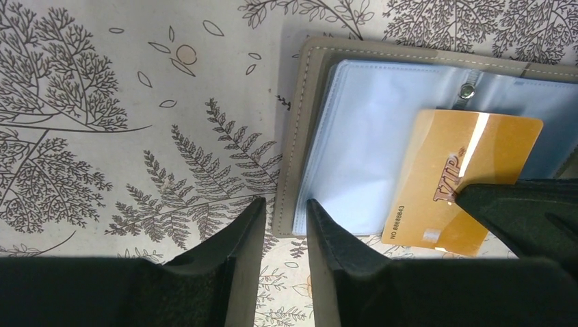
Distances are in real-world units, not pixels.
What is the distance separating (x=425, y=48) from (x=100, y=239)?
17.9 cm

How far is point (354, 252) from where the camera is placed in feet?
0.26

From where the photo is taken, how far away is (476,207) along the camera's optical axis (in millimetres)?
146

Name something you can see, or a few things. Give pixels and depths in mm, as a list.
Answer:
- open card holder (355,150): 138 mm

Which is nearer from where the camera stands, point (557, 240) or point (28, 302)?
point (28, 302)

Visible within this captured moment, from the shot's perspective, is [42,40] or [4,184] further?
[4,184]

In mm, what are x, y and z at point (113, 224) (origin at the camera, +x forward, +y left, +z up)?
(146, 87, -30)

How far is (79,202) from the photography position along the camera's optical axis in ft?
0.45

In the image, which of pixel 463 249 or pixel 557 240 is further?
pixel 463 249

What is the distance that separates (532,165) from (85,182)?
0.22 m

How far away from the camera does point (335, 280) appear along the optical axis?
57mm

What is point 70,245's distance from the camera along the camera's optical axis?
0.15m

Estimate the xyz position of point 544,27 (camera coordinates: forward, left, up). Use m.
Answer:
(0.125, -0.110, 0.058)

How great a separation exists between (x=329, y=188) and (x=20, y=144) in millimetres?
135

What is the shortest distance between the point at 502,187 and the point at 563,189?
0.071 feet

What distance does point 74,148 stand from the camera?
124mm

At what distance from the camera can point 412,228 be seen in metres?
0.16

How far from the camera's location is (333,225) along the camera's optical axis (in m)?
0.11
